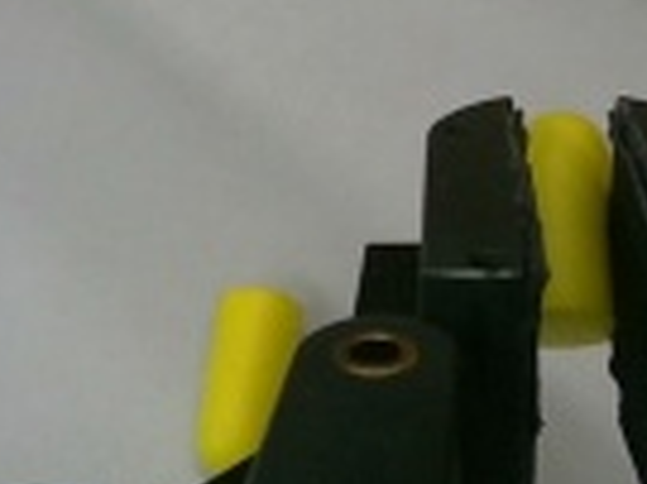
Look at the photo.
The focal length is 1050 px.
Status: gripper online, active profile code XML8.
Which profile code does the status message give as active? The active profile code is XML8.
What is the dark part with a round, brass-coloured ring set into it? It looks like part of the gripper.
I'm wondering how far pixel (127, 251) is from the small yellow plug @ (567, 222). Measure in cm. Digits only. 9.0
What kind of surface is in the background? A plain, light grey surface.
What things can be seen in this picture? Two yellow plugs and the black parts of a gripper are in view.
